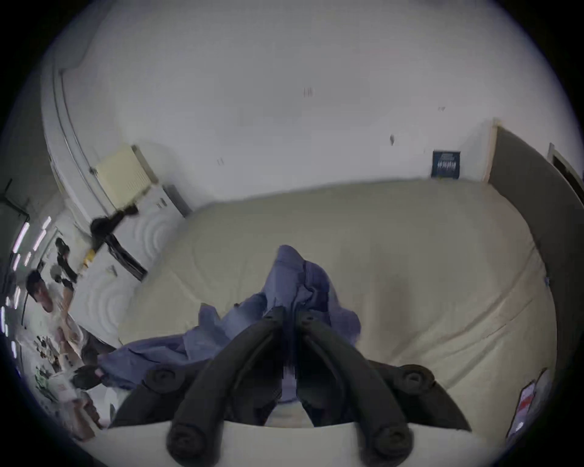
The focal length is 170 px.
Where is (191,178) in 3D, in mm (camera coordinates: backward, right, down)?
(-1140, -770, -425)

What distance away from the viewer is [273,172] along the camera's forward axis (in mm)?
947

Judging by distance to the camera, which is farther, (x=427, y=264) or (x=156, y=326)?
(x=156, y=326)

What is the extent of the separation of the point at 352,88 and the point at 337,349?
0.846 m

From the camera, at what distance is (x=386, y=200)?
0.638 meters

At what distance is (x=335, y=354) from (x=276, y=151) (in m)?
0.933

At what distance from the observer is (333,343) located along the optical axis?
6.7 cm

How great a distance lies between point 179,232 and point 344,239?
111.8 cm

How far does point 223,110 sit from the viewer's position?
72.5 centimetres

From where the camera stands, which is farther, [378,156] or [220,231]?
[220,231]

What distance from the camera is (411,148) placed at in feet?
2.071

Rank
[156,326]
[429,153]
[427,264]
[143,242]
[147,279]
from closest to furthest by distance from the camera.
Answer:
1. [427,264]
2. [156,326]
3. [429,153]
4. [147,279]
5. [143,242]

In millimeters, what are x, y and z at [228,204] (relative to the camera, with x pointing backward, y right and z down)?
(-1099, -428, -200)

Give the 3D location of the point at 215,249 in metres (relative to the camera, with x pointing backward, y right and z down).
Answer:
(-0.765, -0.364, 0.073)

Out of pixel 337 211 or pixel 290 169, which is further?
pixel 290 169

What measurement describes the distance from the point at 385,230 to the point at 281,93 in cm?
73.4

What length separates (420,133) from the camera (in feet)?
1.842

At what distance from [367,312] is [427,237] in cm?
31.6

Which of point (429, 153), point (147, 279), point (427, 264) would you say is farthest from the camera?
point (147, 279)

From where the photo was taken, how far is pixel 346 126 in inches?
26.17

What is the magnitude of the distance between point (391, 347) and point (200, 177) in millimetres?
1379

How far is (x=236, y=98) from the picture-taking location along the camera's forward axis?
0.668 m

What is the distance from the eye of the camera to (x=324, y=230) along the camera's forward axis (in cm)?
63.3
